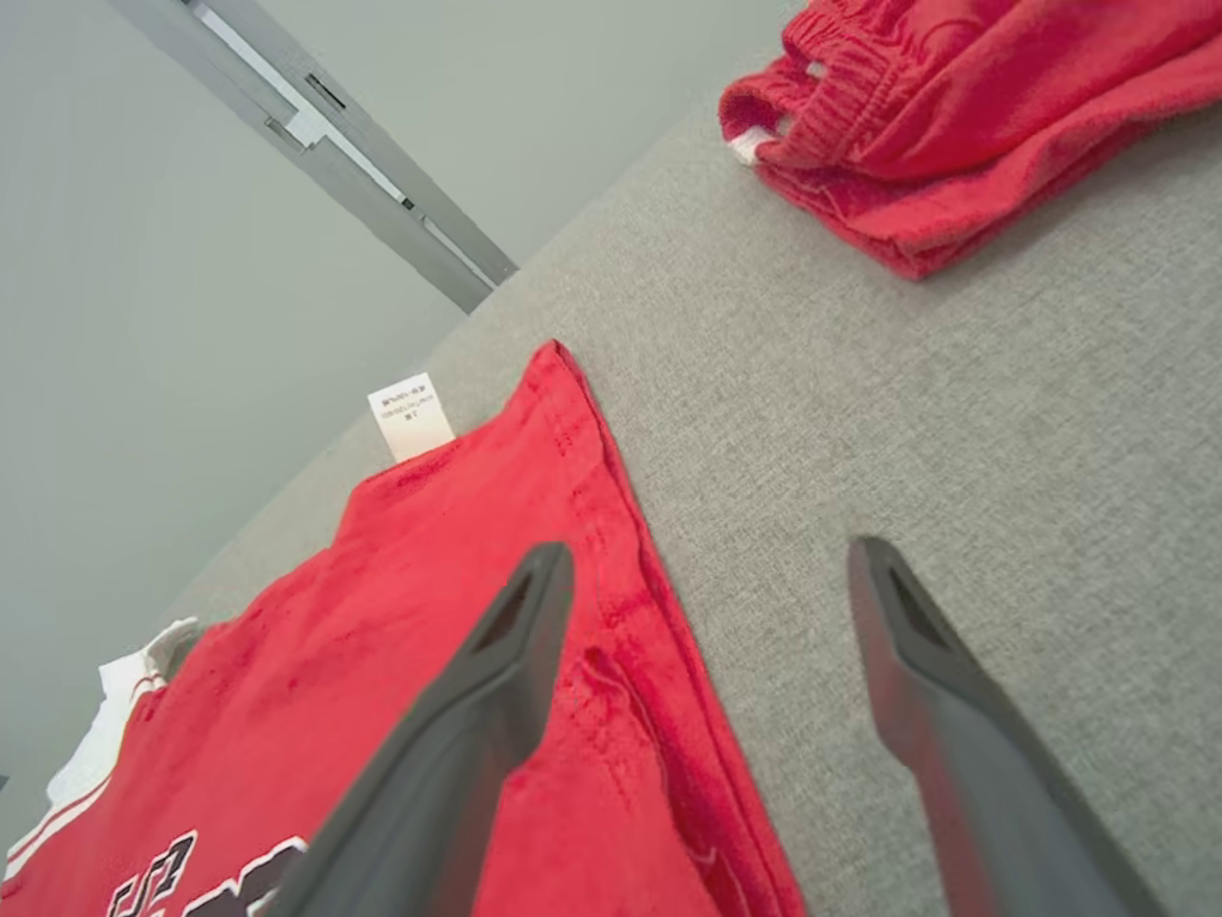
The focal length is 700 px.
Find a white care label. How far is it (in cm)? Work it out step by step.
Position in the image: (408, 410)
Endpoints: (396, 384), (425, 451)
Size in the image = √((425 − 396)² + (451 − 384)²) = 73 px
Real size ≈ 3.0 cm
Distance = focal length × real size / size in the image = 700 × 3.0 / 73 = 28.8 cm
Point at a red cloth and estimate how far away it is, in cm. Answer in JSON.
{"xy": [977, 96], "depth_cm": 17.9}
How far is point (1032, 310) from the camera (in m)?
0.17
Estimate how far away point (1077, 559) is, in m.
0.14
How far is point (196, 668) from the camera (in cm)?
31.2
